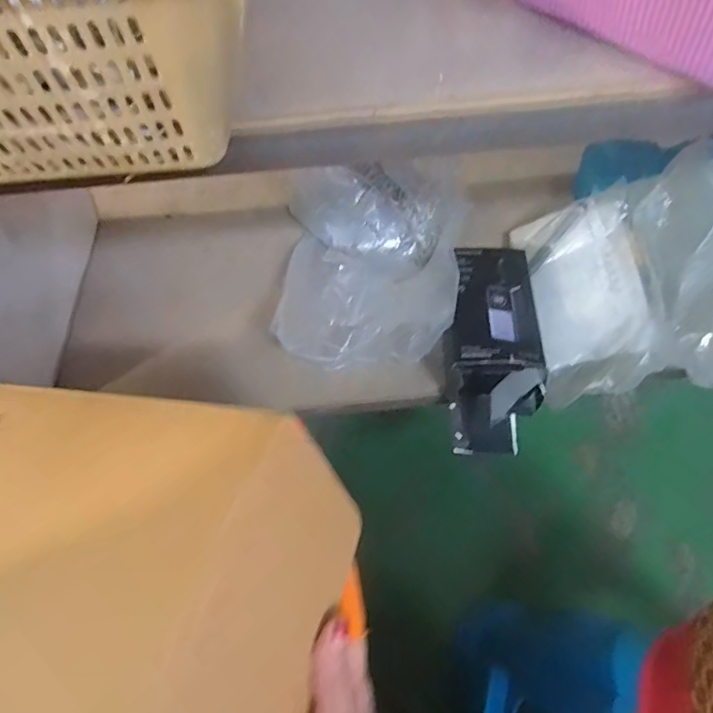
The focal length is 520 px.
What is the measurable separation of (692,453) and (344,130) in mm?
806

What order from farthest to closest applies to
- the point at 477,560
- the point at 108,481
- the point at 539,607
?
the point at 477,560 > the point at 539,607 > the point at 108,481

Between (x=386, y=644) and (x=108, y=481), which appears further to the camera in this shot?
(x=386, y=644)

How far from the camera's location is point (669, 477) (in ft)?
2.69

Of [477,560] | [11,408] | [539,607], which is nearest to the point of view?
[11,408]

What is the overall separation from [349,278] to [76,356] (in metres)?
0.37

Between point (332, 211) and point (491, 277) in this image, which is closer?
point (491, 277)

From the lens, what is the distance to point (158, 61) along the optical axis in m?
0.21

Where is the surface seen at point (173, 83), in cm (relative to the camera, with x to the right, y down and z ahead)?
(-7.9, -11.9, 22.4)

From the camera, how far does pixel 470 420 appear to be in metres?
0.61

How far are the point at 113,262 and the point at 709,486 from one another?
0.97m

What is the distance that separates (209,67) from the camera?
0.746 feet

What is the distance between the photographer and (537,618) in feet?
2.29

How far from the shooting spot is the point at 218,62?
9.04 inches

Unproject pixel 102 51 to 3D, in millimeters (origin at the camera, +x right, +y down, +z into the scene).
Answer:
(-101, -122, 206)

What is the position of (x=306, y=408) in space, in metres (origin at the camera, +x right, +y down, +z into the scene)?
(-0.062, 0.065, 0.642)

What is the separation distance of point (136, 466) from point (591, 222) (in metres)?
0.63

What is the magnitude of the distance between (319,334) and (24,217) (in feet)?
1.21

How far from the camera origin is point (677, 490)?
31.82 inches

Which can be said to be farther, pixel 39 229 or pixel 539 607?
pixel 539 607

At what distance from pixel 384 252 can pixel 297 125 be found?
1.397ft

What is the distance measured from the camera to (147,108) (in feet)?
0.77

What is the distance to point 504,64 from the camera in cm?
33.5
